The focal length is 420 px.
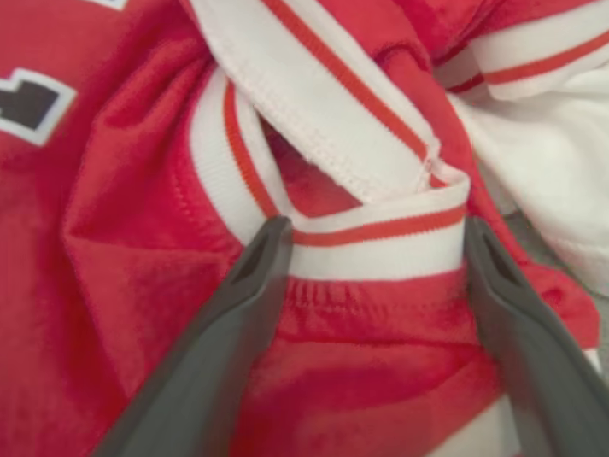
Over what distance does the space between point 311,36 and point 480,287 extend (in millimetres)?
60

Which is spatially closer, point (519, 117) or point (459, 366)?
point (459, 366)

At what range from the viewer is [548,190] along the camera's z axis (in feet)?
0.31

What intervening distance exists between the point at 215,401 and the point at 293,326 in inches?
0.91

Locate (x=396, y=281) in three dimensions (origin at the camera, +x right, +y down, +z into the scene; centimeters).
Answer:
(1.9, 1.1, 8.4)

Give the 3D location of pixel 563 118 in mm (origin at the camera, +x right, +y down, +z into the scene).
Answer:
(67, -28, 98)

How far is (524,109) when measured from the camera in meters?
0.10

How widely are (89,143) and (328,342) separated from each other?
62 millimetres

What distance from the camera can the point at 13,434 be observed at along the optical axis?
0.08 metres

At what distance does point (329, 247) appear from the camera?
0.09 metres

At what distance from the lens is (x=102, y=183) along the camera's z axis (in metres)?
0.09

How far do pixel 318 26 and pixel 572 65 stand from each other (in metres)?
0.07

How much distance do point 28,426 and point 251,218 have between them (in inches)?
2.12

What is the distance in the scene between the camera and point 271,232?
9.0 cm

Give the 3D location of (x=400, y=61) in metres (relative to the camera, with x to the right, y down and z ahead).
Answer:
(0.020, -0.036, 0.086)

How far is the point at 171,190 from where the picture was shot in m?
0.09

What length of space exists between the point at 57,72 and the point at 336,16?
0.06 m

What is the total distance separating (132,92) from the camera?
92 millimetres

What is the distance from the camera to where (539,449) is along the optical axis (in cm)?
5.9
